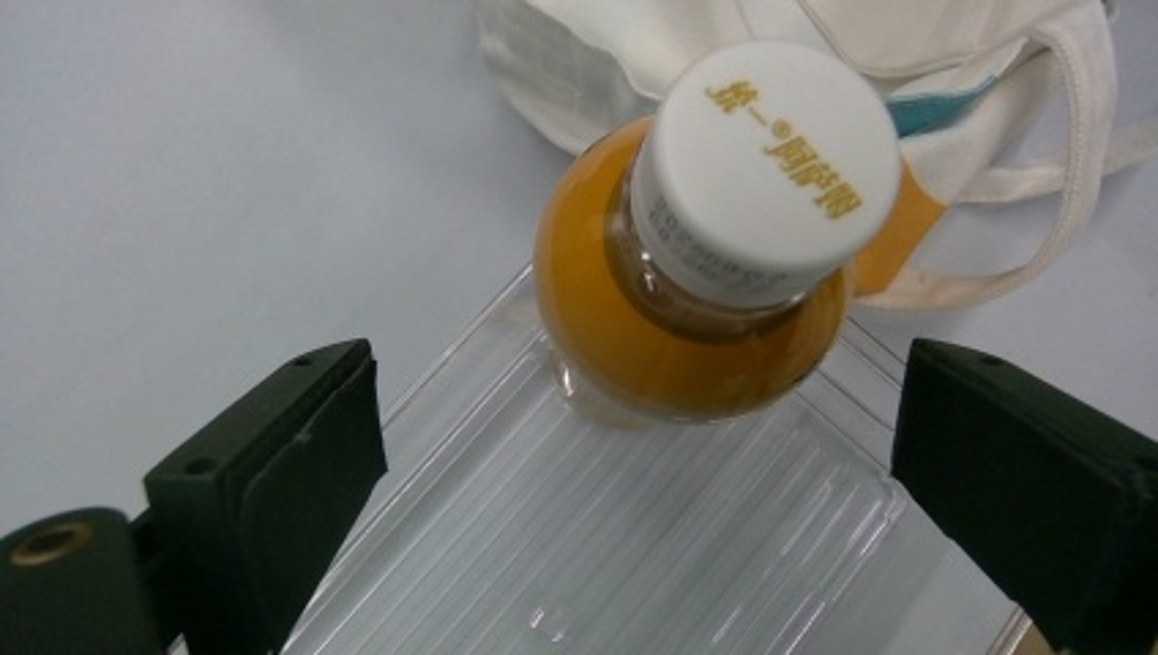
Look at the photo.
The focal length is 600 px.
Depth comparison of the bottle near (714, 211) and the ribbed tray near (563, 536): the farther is the ribbed tray.
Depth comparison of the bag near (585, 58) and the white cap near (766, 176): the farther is the bag.
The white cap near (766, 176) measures 32 mm across.
